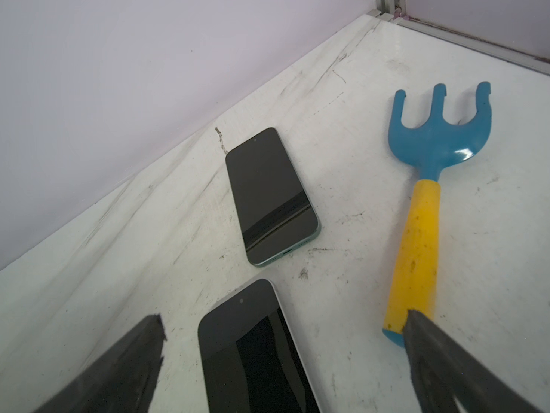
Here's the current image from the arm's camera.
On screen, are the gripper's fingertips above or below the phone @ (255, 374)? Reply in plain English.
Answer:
The gripper's fingertips appear above the phone @ (255, 374) in the 2D image.
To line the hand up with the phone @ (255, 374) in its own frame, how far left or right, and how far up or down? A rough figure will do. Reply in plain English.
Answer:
Shift 2 cm to the left and 10 cm down.
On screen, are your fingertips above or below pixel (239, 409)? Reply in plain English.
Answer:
The fingertips appear above pixel (239, 409) in the image.
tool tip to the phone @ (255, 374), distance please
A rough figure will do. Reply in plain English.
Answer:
10 cm from the fingertips.
